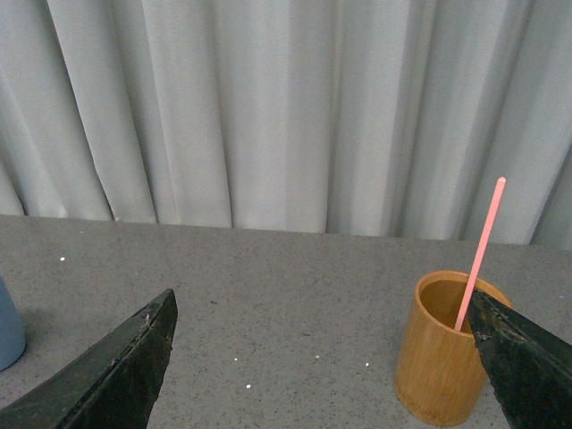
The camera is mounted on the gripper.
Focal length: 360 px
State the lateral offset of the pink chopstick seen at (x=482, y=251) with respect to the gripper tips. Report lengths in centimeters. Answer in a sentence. The lateral shift required before the jaws line up with the pink chopstick seen at (x=482, y=251) is 17.0 cm to the right.
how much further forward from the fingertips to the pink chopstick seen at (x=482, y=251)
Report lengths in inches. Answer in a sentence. Looking down the gripper's axis, the fingertips are behind the pink chopstick seen at (x=482, y=251) by 7.4 in.
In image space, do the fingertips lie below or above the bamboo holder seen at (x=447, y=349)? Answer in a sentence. In the picture, the fingertips are above the bamboo holder seen at (x=447, y=349).
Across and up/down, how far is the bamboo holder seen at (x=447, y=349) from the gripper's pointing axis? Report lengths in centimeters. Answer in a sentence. The gripper should go 12.4 cm to the right and 16.9 cm down.
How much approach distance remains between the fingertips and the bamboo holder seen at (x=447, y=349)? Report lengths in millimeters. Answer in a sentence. To be level with the bamboo holder seen at (x=447, y=349), the gripper must still advance 122 mm.
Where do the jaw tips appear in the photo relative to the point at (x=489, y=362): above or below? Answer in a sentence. In the photo, the jaw tips are above the point at (x=489, y=362).
